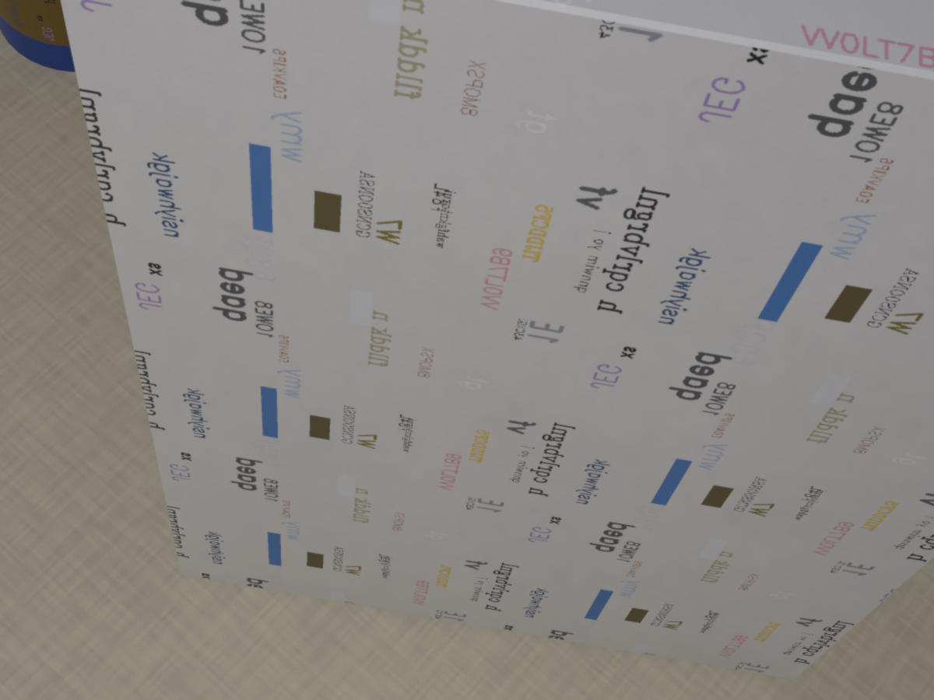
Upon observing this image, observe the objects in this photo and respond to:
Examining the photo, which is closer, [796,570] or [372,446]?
[372,446]

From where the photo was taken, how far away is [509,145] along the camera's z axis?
0.799 feet

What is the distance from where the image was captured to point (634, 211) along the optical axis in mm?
255

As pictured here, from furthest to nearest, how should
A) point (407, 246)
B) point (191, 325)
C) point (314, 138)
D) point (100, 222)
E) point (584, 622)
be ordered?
point (100, 222) → point (584, 622) → point (191, 325) → point (407, 246) → point (314, 138)

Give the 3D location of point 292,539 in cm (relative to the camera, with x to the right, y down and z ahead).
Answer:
(-4.9, 5.3, 42.5)

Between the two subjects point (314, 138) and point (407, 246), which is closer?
point (314, 138)

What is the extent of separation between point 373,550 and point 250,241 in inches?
6.33

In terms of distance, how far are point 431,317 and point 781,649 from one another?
0.204 m

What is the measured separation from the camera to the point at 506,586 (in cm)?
43.4

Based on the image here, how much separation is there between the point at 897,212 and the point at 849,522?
0.131 meters

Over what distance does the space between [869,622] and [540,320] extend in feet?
0.794

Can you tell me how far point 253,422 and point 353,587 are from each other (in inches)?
4.47

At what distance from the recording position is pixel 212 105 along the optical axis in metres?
0.246

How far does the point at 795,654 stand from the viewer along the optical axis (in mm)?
451

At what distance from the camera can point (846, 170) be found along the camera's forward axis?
23.7 centimetres

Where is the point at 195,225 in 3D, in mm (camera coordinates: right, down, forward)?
(-50, -23, 280)

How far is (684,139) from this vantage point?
235 millimetres

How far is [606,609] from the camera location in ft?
1.440

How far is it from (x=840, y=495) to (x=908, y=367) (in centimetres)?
6.4

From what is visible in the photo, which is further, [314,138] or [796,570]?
[796,570]

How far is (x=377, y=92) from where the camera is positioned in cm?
23.6

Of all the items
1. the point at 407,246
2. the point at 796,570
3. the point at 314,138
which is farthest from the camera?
the point at 796,570

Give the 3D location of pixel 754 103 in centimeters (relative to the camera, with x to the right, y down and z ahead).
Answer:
(4.3, -3.7, 22.5)
